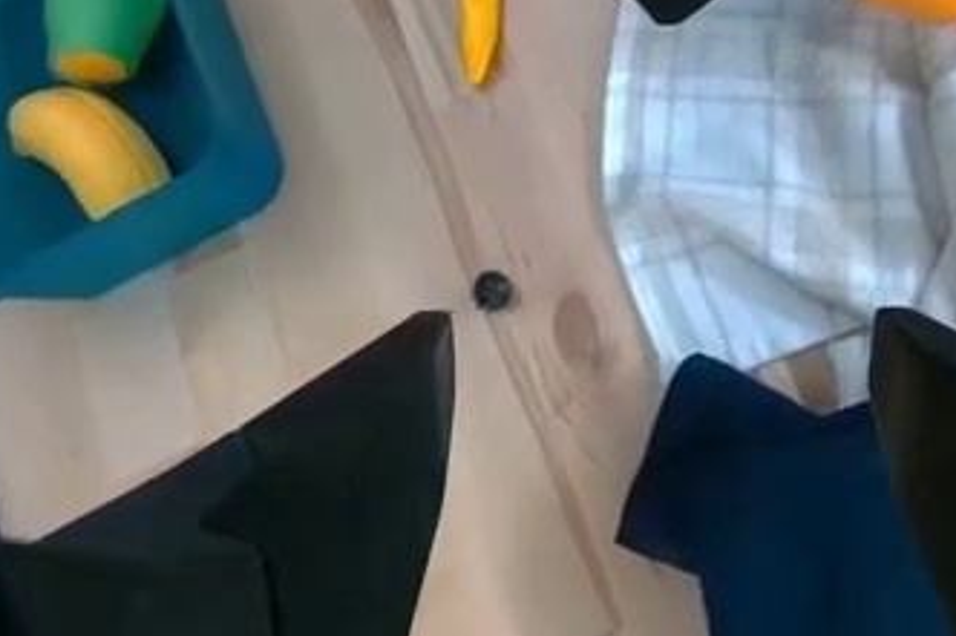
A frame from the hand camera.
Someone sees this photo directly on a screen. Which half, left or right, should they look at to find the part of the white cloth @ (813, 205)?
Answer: right
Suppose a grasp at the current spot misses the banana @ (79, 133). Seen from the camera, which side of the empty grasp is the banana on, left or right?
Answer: left
